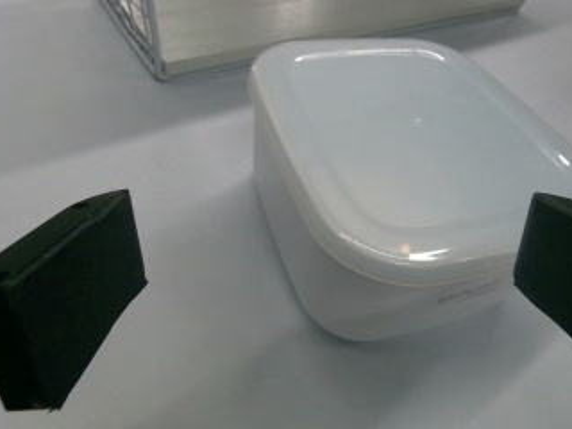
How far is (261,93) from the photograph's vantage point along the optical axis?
6.01 inches

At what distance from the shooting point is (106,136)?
0.217 metres

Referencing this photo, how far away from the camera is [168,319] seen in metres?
0.152

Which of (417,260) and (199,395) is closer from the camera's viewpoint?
(417,260)

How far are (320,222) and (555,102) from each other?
11.20 inches

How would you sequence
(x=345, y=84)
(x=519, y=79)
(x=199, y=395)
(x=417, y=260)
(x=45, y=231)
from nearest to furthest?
1. (x=45, y=231)
2. (x=417, y=260)
3. (x=199, y=395)
4. (x=345, y=84)
5. (x=519, y=79)

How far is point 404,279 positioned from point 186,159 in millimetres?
142

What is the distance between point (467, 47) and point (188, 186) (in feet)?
0.949

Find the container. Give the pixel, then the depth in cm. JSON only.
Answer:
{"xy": [406, 168], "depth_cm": 13.7}

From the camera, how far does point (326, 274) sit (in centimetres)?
13.8

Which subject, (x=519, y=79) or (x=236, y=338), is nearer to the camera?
(x=236, y=338)

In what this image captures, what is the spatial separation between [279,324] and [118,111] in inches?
6.37

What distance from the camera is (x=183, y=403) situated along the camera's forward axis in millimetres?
132

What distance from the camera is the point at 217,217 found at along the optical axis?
187 mm

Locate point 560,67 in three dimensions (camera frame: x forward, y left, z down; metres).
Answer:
(0.337, -0.248, -0.133)

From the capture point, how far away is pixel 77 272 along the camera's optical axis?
0.070m

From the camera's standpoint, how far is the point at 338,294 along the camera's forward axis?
13.9 centimetres

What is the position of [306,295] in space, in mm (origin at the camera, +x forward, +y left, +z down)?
(155, -8, 33)
